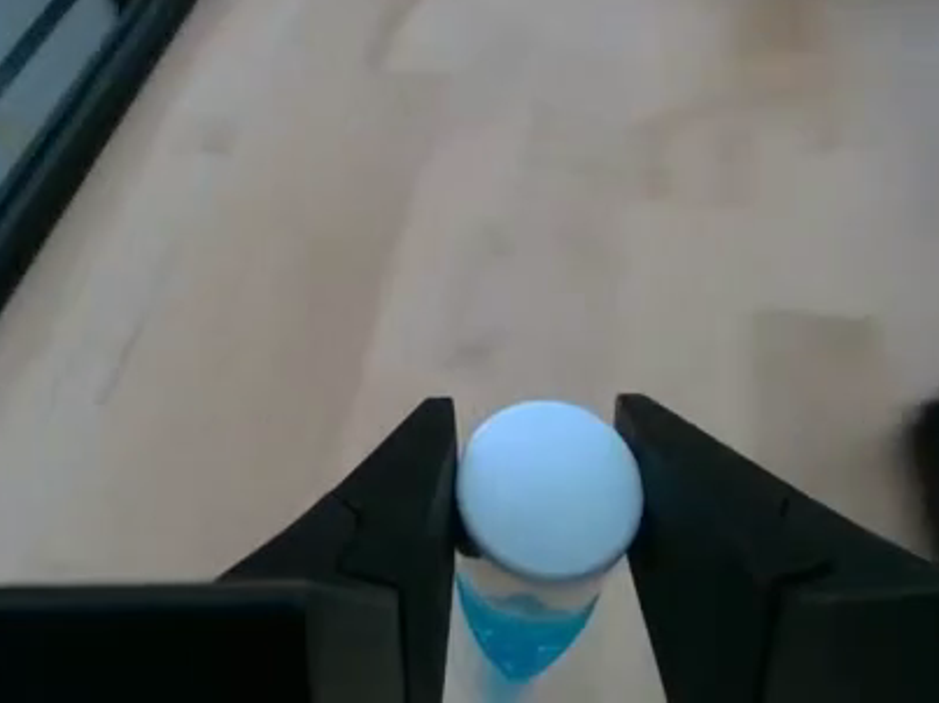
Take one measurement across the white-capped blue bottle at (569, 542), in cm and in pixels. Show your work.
Real size ≈ 1.8 cm
Edges: (471, 542), (630, 542)
Apparent size = 630 - 471 = 159 px
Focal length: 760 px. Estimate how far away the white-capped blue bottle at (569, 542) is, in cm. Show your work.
Distance = focal length · real size / apparent size = 760 · 1.8 / 159 = 8.6 cm
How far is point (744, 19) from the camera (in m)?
0.381
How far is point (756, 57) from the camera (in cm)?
36.6
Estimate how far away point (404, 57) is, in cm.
38.2
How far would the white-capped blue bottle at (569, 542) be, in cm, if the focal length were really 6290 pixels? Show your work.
Distance = focal length · real size / apparent size = 6290 · 1.8 / 159 = 71.2 cm
